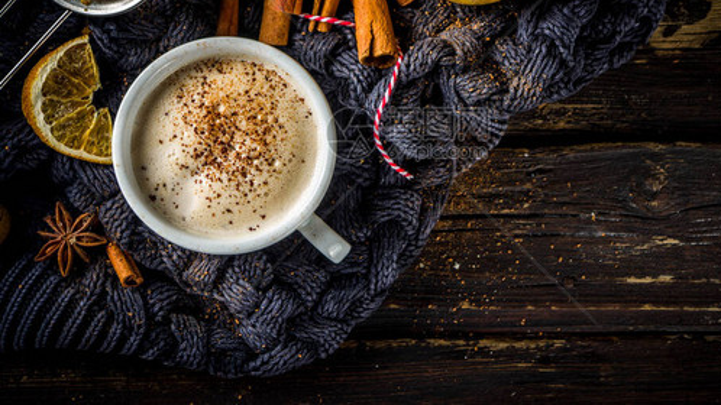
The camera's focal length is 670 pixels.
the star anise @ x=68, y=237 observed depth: 31.2 cm
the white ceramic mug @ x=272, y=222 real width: 9.3 cm
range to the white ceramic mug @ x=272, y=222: 29.0 cm
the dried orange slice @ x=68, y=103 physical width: 5.1 cm
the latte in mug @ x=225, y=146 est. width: 8.0 cm
